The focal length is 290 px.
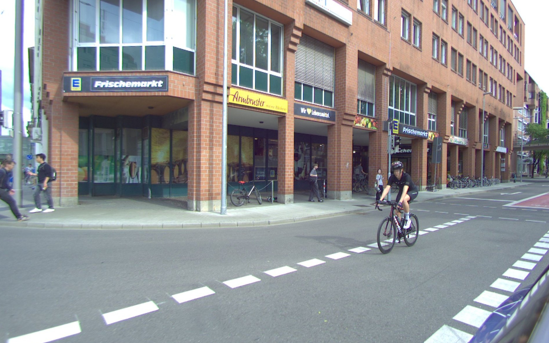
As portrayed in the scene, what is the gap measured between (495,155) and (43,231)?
1571 inches

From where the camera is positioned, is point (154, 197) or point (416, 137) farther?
point (416, 137)

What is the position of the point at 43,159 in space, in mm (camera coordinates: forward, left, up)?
(8928, 7215, 345)

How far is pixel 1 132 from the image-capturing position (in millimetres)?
36049

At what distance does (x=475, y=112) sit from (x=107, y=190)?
31132mm

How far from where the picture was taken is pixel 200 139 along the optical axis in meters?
9.49

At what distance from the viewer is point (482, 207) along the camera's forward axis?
1262 cm

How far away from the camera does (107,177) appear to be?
13.0 m

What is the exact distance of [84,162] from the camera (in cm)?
1325

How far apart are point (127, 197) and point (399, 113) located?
54.9 ft

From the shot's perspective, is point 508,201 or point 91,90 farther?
point 508,201

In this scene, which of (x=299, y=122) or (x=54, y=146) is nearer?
(x=54, y=146)

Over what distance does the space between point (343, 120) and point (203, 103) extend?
295 inches

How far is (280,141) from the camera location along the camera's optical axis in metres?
12.5

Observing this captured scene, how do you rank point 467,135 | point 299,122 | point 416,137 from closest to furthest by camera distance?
point 299,122
point 416,137
point 467,135

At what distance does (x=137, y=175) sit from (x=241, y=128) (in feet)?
18.5

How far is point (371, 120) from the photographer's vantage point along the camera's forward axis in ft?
54.1

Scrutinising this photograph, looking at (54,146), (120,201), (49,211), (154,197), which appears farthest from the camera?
(154,197)

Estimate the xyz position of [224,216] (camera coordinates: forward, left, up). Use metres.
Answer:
(8.84, 1.53, -1.33)

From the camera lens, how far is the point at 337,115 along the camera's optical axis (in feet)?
47.5

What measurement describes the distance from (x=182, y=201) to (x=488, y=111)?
107 feet

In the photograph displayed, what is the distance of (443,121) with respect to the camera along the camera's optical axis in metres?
23.0

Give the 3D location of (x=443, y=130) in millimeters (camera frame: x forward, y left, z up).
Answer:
(22971, -13293, 3150)
